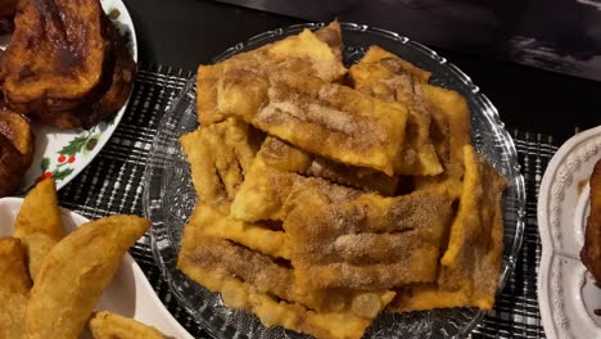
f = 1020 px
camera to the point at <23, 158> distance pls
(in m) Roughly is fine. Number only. 0.85
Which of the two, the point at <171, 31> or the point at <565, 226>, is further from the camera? point at <171, 31>
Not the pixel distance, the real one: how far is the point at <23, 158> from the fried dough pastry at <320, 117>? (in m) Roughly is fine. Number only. 0.28
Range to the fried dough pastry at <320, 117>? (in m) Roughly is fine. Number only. 0.73
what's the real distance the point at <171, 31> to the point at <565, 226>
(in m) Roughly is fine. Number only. 0.40
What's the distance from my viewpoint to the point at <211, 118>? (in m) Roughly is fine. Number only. 0.79
